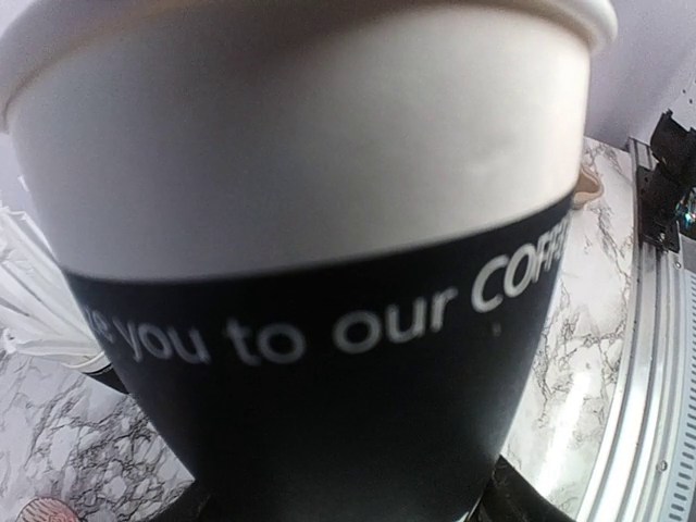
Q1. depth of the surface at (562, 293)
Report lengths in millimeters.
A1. Close to 359 mm.

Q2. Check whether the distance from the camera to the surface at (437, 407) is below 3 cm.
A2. no

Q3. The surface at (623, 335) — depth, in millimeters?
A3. Close to 316 mm.

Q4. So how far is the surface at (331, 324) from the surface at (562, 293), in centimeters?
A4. Around 39.6 cm, point to point.

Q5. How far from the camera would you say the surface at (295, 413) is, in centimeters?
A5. About 4.2 cm from the camera.

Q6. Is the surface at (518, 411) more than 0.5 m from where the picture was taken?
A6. no

